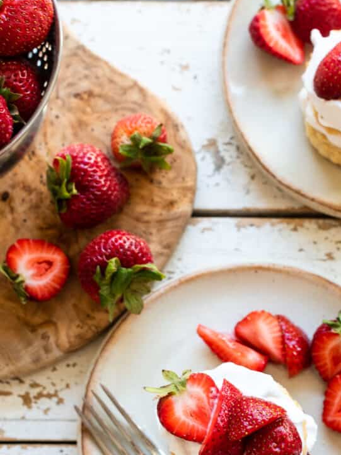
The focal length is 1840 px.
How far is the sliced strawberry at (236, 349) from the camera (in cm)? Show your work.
Edge pixels: (196, 329), (264, 369)
True size ≈ 4.2 cm
Size in the image = √((264 - 196)² + (369 - 329)²) = 79 px
Distance = focal length · true size / size in the image = 1840 · 4.2 / 79 = 97.8 cm
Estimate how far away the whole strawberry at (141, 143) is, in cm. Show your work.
Edge pixels: (111, 149), (173, 149)
True size ≈ 3.4 cm
Size in the image = 173 - 111 = 62 px
Distance = focal length · true size / size in the image = 1840 · 3.4 / 62 = 100.9 cm
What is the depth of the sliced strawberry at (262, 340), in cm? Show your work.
Edge pixels: (269, 312), (269, 360)
True size ≈ 2.5 cm
Size in the image = 360 - 312 = 48 px
Distance = focal length · true size / size in the image = 1840 · 2.5 / 48 = 95.8 cm
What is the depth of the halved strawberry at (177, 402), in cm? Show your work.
Edge pixels: (189, 371), (189, 441)
True size ≈ 3.6 cm
Size in the image = 441 - 371 = 70 px
Distance = focal length · true size / size in the image = 1840 · 3.6 / 70 = 94.6 cm
